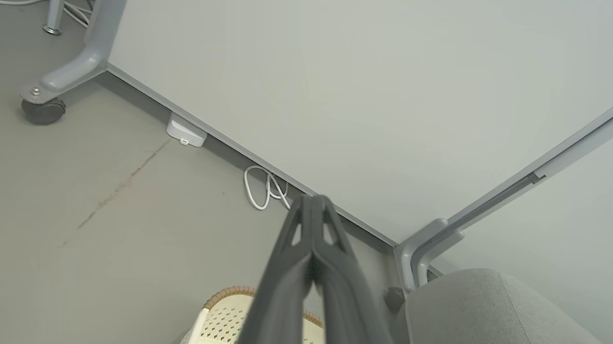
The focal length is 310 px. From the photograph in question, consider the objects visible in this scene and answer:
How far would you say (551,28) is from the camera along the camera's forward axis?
0.571m

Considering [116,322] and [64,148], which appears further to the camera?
[64,148]

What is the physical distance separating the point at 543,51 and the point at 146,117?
897mm

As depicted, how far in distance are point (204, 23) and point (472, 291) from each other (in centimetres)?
77.2

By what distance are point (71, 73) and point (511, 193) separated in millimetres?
1070

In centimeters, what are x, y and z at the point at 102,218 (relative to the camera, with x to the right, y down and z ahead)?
(-36.2, 8.3, 55.6)

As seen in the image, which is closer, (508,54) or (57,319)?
(57,319)

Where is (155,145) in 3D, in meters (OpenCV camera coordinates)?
(-0.351, -0.061, 0.738)

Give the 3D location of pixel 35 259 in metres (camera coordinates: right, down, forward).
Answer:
(-0.402, 0.130, 0.456)

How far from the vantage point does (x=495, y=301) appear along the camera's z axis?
555 millimetres

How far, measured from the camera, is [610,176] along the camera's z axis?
2.387ft

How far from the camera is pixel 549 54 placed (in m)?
0.598

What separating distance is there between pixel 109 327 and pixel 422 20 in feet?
2.468

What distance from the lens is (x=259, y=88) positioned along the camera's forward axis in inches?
27.90

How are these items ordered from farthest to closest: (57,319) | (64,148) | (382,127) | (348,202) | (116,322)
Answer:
(348,202) > (382,127) > (64,148) > (116,322) > (57,319)

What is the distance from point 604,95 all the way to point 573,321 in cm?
49.7

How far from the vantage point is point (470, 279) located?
630mm

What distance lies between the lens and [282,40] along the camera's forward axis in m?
0.644

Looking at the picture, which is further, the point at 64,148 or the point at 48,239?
the point at 64,148

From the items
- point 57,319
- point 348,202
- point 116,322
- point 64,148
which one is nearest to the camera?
point 57,319

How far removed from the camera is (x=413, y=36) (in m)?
0.613

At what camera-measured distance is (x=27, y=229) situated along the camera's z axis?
1.562ft

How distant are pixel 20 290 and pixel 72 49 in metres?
0.619
